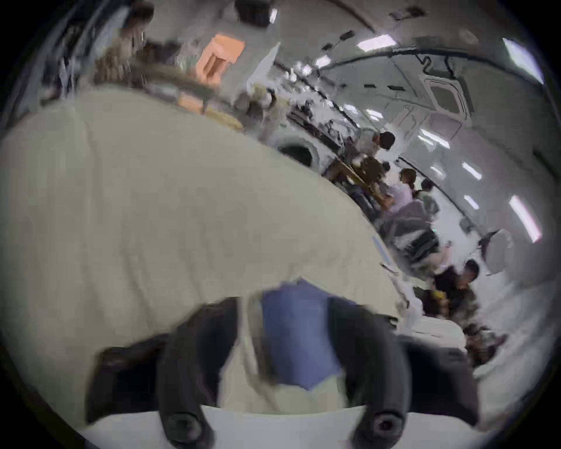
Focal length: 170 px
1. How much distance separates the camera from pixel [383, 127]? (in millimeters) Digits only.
5273
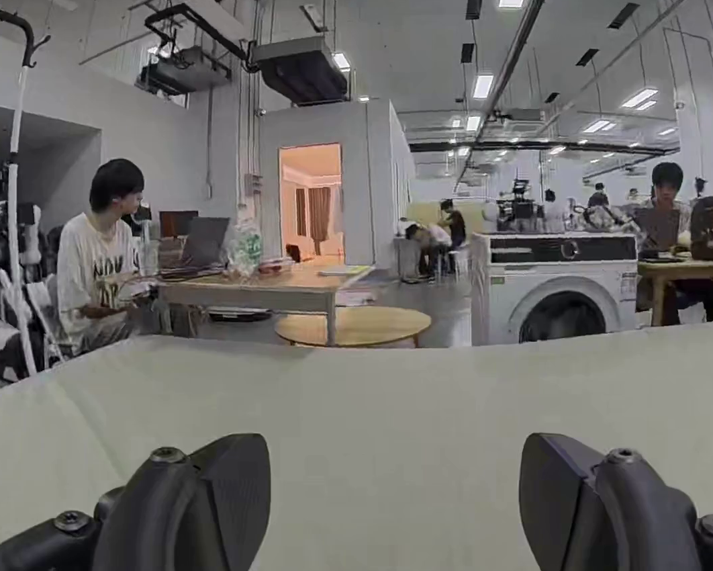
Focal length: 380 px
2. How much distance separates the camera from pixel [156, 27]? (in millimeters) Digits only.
3989
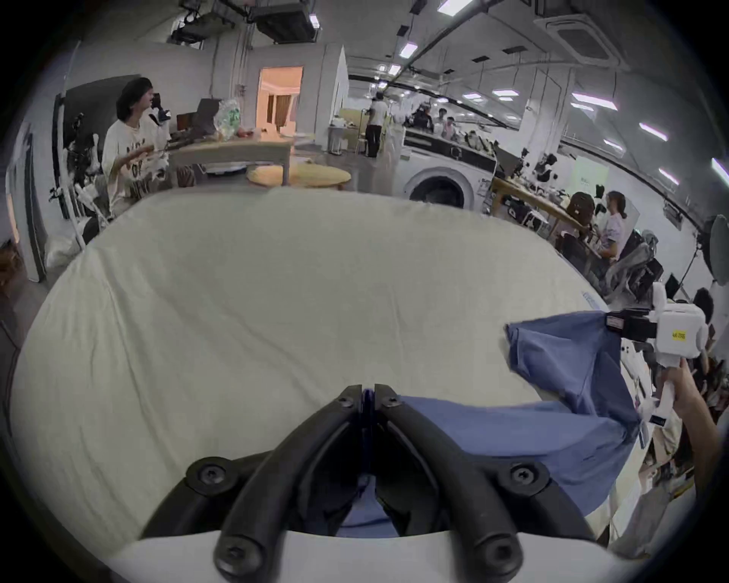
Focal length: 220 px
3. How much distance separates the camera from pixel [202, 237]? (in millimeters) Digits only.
391
